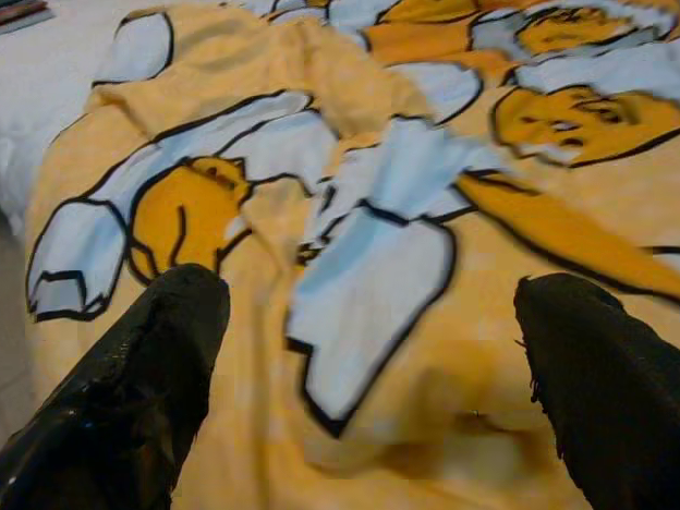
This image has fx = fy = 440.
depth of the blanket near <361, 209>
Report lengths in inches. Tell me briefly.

It's roughly 9.0 in from the lens.

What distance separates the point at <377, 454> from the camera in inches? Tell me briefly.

Maybe 6.5 in.

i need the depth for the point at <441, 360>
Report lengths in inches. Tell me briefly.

I'd estimate 6.1 in.

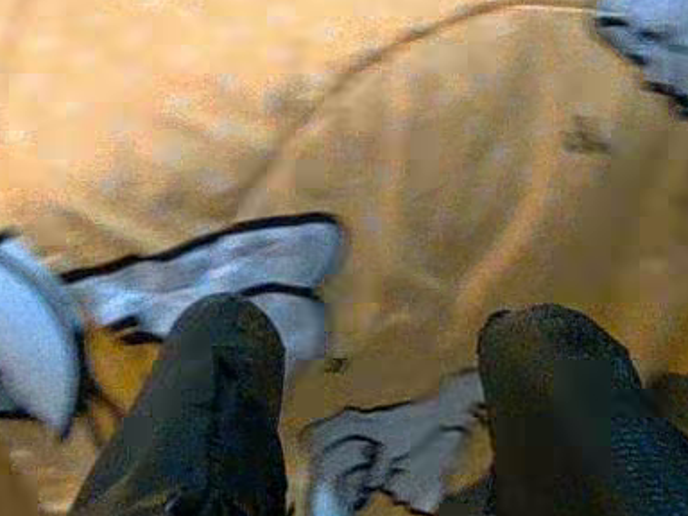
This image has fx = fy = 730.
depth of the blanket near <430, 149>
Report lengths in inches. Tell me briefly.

It's roughly 15.7 in from the lens.

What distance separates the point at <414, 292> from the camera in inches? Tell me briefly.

Maybe 17.2 in.

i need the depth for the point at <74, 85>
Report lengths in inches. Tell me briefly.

I'd estimate 13.8 in.

